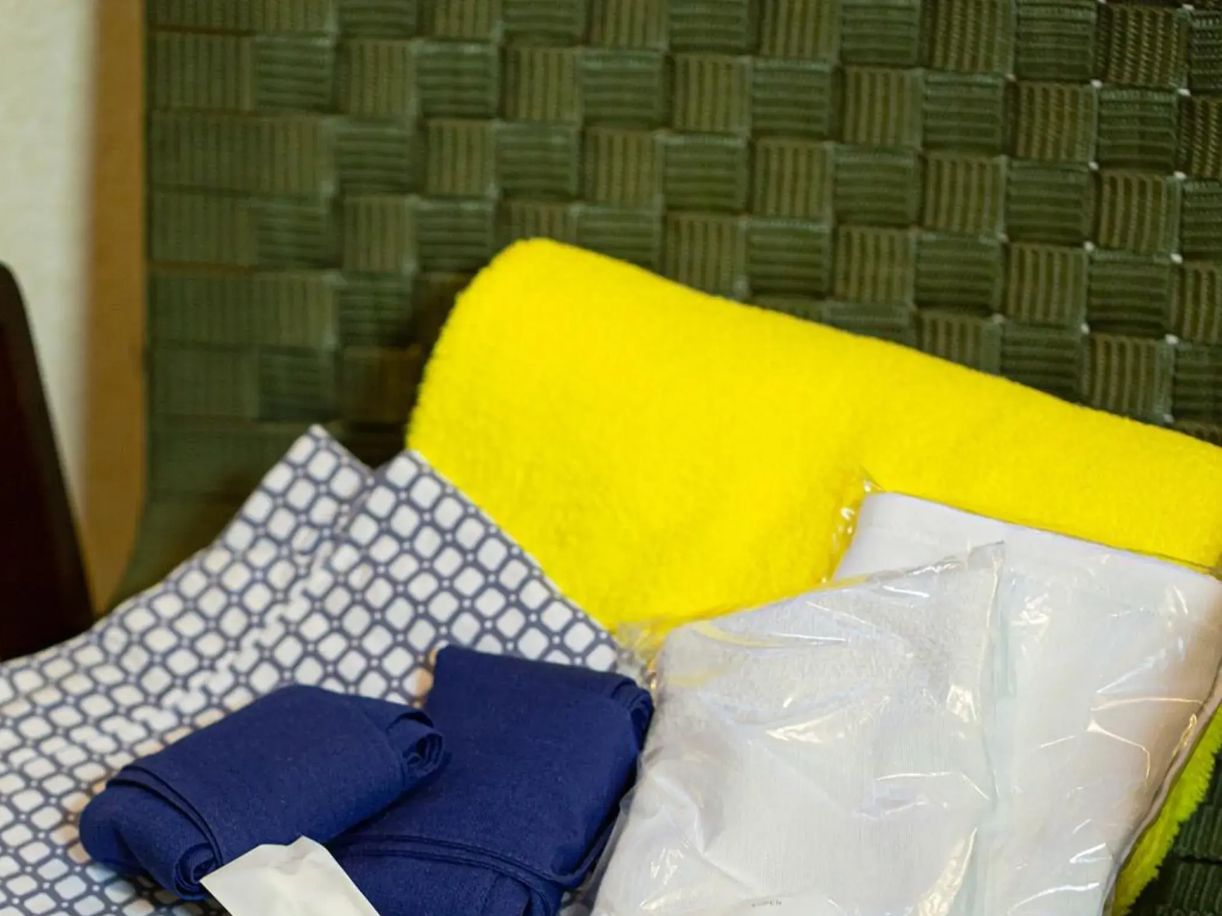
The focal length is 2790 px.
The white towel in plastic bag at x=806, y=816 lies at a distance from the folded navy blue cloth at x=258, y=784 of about 17 cm.
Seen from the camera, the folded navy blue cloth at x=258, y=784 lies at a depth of 86 cm.
